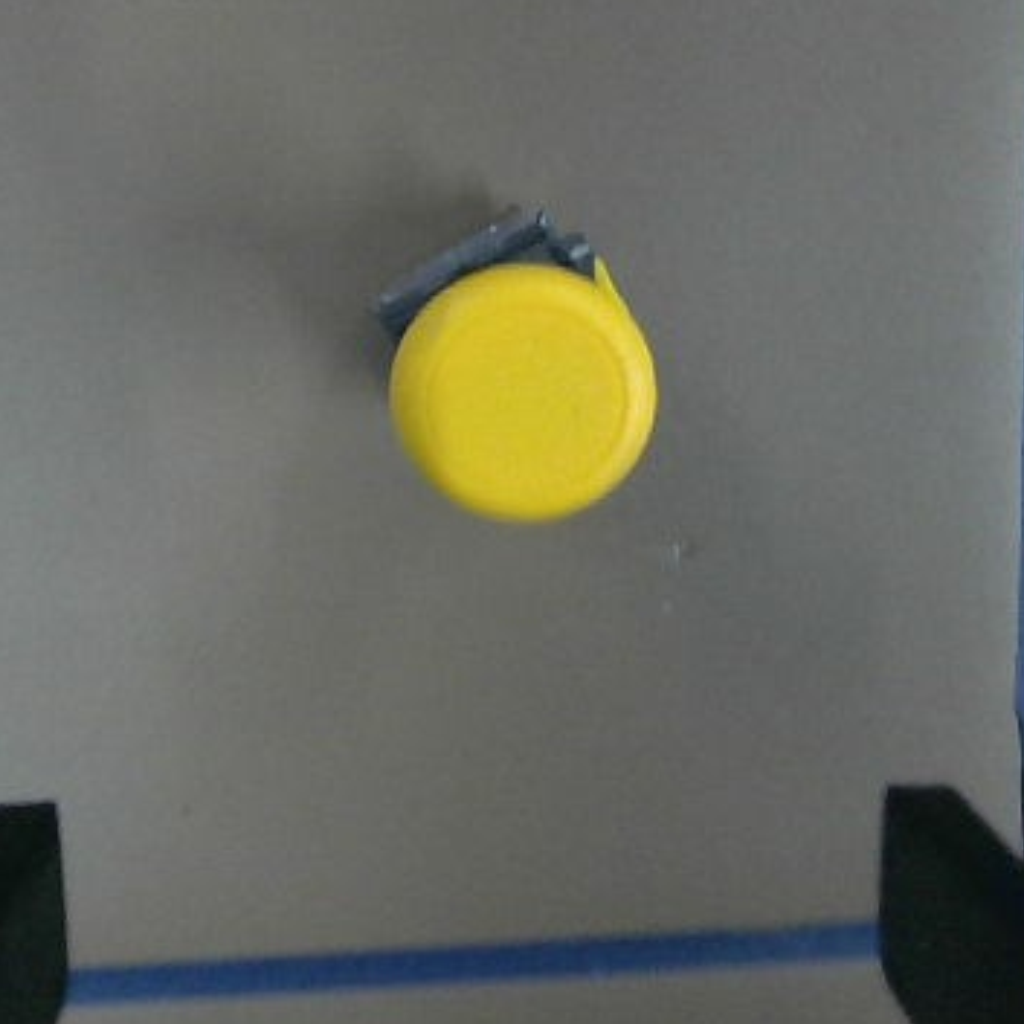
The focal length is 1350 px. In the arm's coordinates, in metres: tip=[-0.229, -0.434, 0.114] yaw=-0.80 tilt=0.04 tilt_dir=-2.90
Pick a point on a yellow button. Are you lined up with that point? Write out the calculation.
Yellow button: pixel (520, 381)
Spot straight below the gripper: (436, 540)
Gap right in the picture ≈ 0.011 m
Gap up in the picture ≈ 0.045 m
Picture right, in the arm's axes = (cos(yaw), sin(yaw)) = (cos(-0.80), sin(-0.80)) = (0.697, -0.717)
Picture up, in the arm's axes = (-sin(yaw), cos(yaw)) = (0.717, 0.697)
Move = gap right × picture right + gap up × picture up = 0.011 × (0.697, -0.717) + 0.045 × (0.717, 0.697) = (0.040, 0.023) m
Goal = tip + move = (-0.229, -0.434) + (0.040, 0.023) = (-0.189, -0.411) m
Length of the move = √(0.040² + 0.023²) = 0.046 m
Lined up (within 0.02 m)? 0.046 ≥ 0.02, so no
